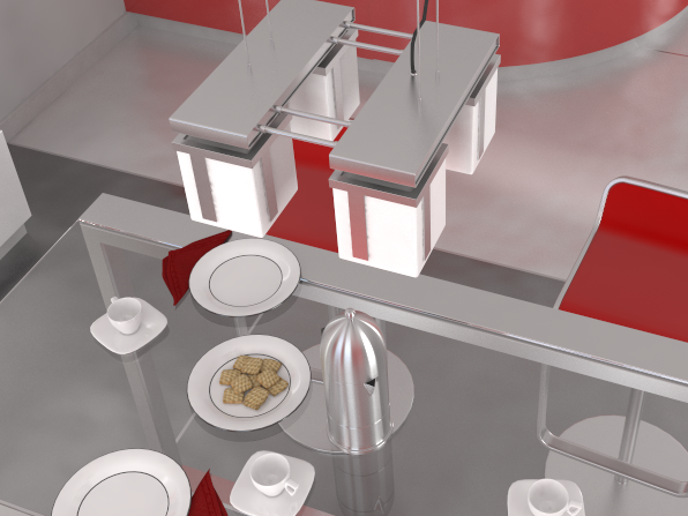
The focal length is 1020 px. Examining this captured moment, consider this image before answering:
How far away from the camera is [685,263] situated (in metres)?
2.33

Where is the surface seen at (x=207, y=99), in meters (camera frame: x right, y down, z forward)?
(-0.16, -0.18, 1.20)

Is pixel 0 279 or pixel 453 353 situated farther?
pixel 0 279

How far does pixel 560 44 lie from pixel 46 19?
207 centimetres

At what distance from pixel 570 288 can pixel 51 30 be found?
8.93ft

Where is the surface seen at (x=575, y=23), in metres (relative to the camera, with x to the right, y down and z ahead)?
(0.93, -0.94, 4.03)

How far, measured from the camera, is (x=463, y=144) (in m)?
1.28

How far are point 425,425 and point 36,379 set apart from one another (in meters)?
0.70

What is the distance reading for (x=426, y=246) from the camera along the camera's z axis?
3.87ft

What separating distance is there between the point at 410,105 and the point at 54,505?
0.92 meters

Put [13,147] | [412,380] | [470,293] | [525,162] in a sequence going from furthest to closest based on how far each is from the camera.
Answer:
[13,147], [525,162], [470,293], [412,380]

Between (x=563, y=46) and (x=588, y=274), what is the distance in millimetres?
2006

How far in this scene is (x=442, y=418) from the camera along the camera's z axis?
1.75 meters

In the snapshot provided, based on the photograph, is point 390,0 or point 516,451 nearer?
point 516,451

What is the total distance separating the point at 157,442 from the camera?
176cm

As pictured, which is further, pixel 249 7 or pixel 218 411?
pixel 249 7

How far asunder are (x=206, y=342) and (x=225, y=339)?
36 mm

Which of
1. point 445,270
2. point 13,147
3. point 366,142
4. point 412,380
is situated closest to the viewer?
point 366,142

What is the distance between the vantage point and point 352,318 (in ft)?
5.10

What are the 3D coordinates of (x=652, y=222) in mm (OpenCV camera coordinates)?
(733, -84, 2385)

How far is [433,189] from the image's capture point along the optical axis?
116 centimetres

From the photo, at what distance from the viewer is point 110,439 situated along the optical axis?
1769mm

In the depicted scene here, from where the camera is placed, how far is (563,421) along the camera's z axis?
172cm
